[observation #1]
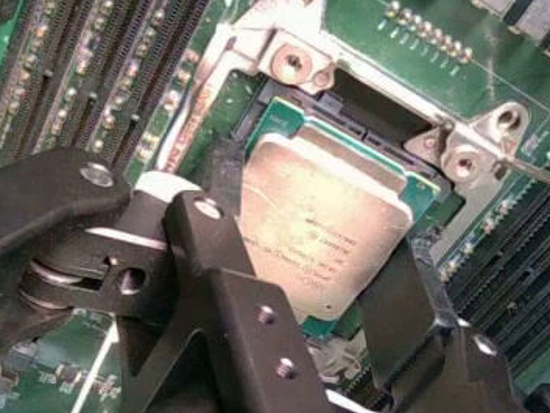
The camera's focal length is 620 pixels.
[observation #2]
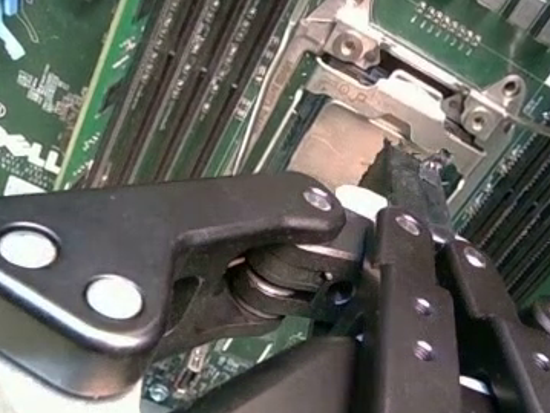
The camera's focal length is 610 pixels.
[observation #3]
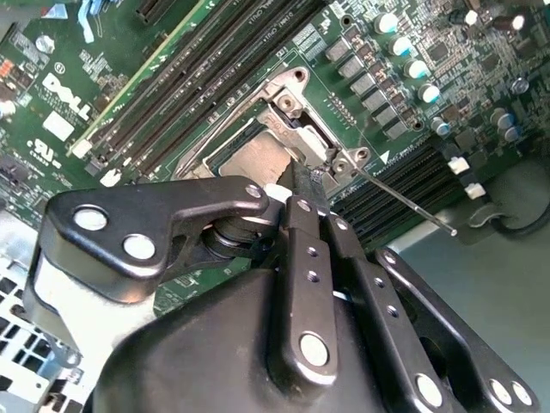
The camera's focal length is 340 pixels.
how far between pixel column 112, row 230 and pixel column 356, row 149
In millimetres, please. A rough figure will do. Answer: 147
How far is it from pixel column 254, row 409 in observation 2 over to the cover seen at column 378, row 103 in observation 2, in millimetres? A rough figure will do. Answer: 125
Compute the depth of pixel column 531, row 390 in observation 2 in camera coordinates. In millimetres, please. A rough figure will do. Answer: 80
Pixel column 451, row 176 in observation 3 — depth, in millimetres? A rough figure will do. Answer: 194
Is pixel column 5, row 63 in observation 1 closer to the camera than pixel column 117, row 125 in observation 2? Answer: yes
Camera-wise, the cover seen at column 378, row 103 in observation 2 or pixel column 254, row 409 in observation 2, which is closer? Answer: pixel column 254, row 409 in observation 2
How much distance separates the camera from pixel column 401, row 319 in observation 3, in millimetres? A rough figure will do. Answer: 82
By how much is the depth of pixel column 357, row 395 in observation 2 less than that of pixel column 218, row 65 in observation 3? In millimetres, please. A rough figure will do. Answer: 90
